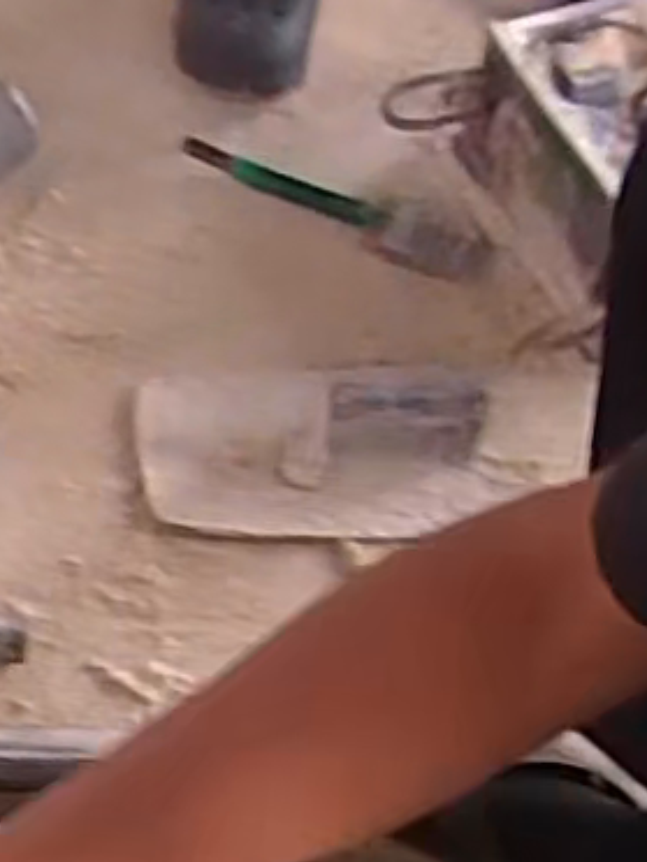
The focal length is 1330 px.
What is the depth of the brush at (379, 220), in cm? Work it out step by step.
Edge pixels: (180, 146), (487, 261)
Physical span parallel to the image plane: about 25.6 cm
Span in pixels = sqrt((487 - 180)^2 + (261 - 146)^2) = 328 px
Distance from the camera = focal length * physical span / span in pixels = 1330 * 25.6 / 328 = 103.8 cm
